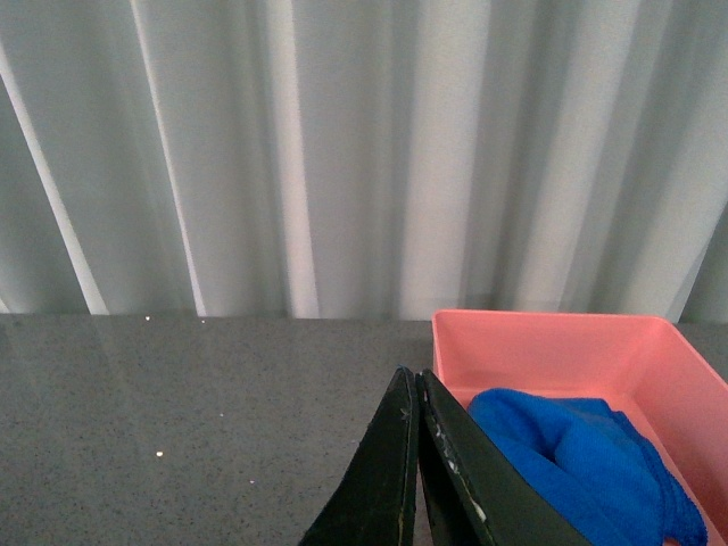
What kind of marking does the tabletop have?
Small light speckles
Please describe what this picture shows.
A dark gripper points over a table towards a pinkish-red open bin with a crumpled blue cloth in it, in front of a grey curtain.
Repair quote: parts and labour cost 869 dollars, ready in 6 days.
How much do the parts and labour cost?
The parts and labour cost 869 dollars.
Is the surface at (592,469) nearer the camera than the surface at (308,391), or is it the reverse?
surface at (592,469)
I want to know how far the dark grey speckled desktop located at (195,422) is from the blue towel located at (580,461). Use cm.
38.4
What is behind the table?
A pale grey curtain hangs behind the table.
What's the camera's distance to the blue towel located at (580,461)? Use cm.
37.4
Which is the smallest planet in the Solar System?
Mercury
